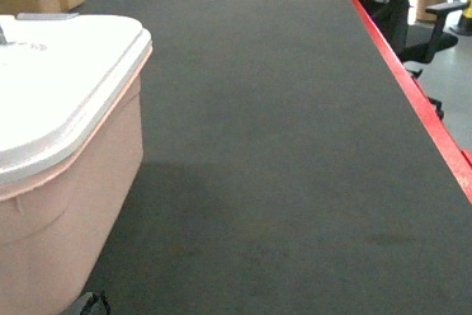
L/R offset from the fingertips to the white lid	left: 17 centimeters
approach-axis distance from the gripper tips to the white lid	23 centimeters
